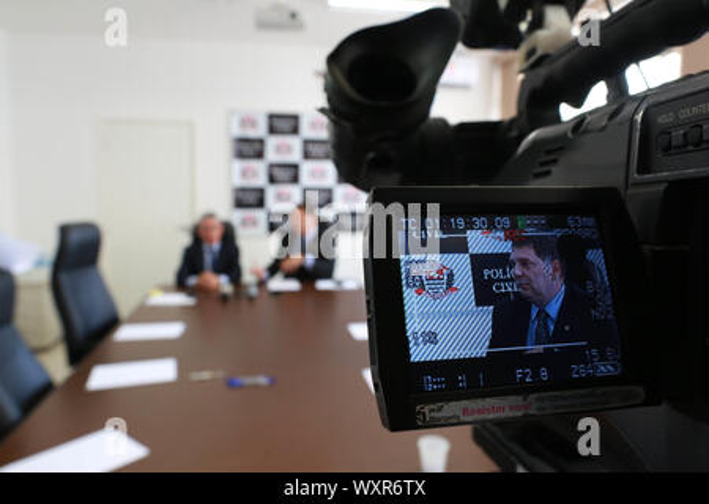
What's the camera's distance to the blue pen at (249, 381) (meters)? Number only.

1.818

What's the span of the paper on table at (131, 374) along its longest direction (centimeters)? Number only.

27.5

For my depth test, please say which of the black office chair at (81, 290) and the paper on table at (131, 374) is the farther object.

black office chair

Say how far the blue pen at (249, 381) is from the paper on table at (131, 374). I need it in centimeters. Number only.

37.6

